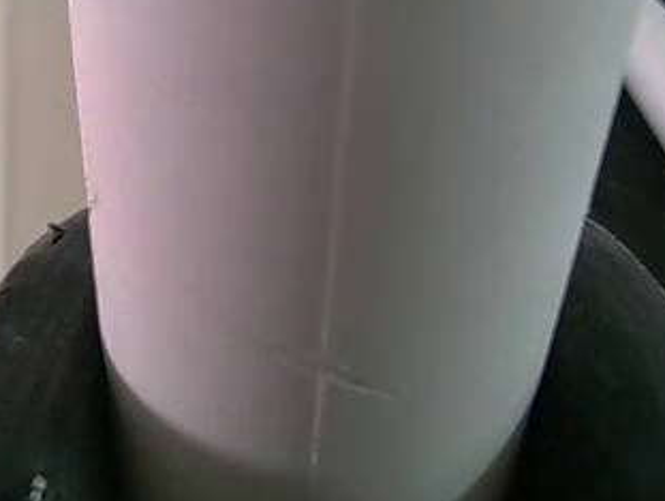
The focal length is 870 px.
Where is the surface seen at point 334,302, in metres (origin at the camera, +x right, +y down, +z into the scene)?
(0.000, 0.003, 0.055)

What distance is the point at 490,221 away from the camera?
0.181 feet

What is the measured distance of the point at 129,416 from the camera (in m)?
0.066

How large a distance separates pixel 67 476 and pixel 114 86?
2.6 cm

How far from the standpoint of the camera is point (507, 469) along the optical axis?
6.9cm

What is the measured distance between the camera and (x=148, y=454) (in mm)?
66

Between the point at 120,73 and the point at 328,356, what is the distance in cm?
2.2

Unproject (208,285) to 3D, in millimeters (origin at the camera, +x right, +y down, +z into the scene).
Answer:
(-8, 2, 56)

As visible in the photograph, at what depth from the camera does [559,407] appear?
0.215ft

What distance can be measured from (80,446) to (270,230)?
0.070 ft

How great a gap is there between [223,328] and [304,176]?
0.012 meters

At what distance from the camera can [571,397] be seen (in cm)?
6.5

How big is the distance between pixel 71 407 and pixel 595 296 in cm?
3.9

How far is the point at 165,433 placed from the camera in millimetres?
64

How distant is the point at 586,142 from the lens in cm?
5.8

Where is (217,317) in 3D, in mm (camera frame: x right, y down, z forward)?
(-8, 4, 56)

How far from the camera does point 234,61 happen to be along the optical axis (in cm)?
5.1
